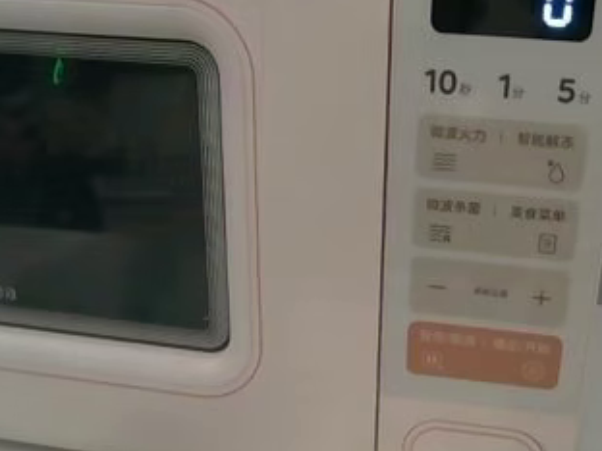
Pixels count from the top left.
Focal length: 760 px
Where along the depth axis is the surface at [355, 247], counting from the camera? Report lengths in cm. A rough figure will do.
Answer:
28
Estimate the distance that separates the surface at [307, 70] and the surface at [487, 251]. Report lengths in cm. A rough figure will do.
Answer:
9
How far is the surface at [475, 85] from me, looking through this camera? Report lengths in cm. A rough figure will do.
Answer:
25
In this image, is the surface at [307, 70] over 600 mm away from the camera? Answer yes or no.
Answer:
No.
